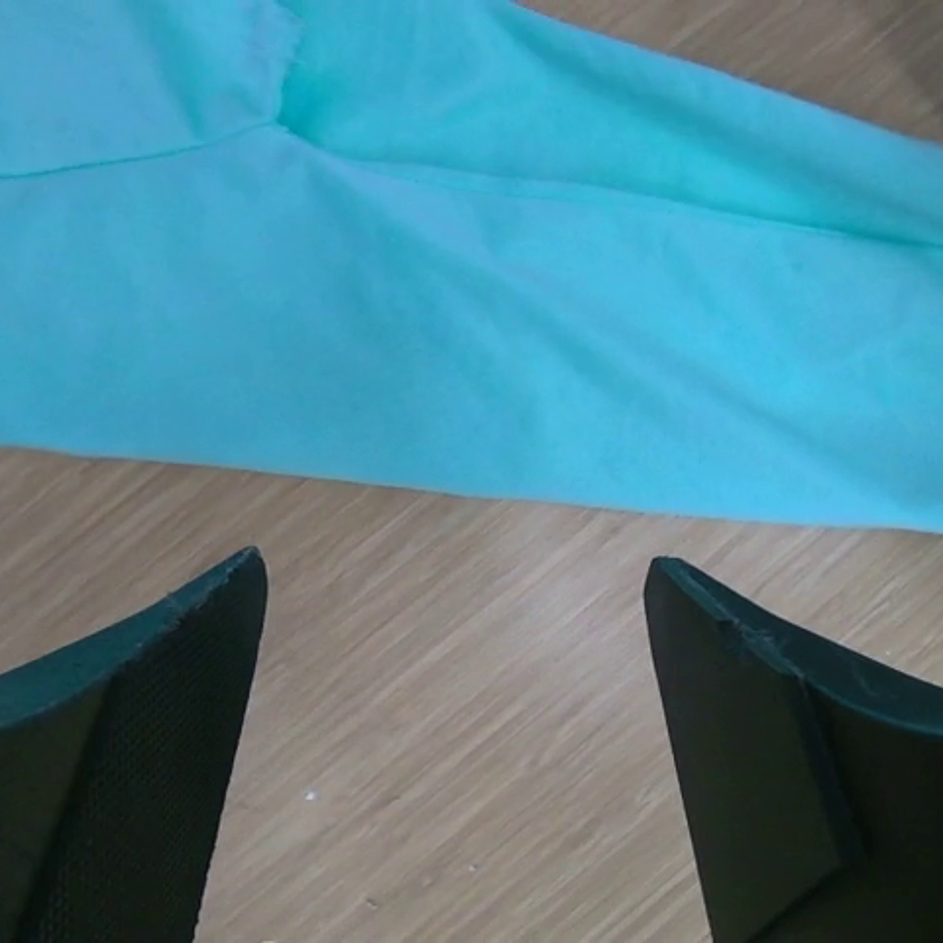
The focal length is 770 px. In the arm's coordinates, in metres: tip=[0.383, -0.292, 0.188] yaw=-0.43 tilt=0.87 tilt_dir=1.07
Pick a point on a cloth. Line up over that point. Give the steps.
Cloth: at (462, 246)
Going straight down, the gripper lands at: (430, 517)
Error right in the picture ≈ 0.013 m
Error up in the picture ≈ 0.111 m
Picture right, in the arm's axes = (cos(yaw), sin(yaw)) = (cos(-0.43), sin(-0.43)) = (0.909, -0.417)
Picture up, in the arm's axes = (-sin(yaw), cos(yaw)) = (0.417, 0.909)
Move = error right × picture right + error up × picture up = 0.013 × (0.909, -0.417) + 0.111 × (0.417, 0.909) = (0.058, 0.095) m
New position = tip + move = (0.383, -0.292) + (0.058, 0.095) = (0.441, -0.197) m
Length of the move = √(0.058² + 0.095²) = 0.111 m
Lined up before moving (within 0.02 m)? 0.111 ≥ 0.02, so no
